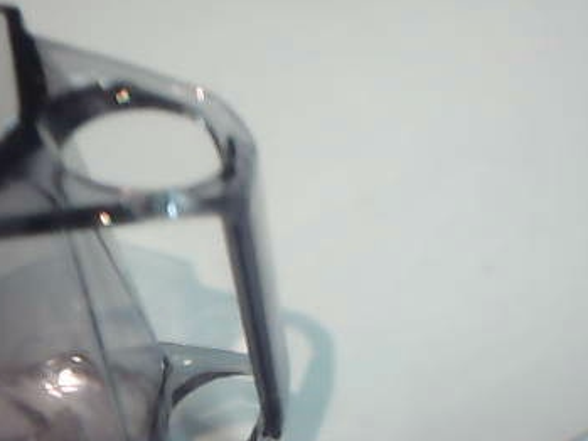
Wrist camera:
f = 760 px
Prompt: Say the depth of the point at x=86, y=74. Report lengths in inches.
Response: 11.8

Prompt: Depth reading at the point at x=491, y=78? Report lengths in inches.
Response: 10.1

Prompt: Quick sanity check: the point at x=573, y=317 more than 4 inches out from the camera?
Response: Yep.

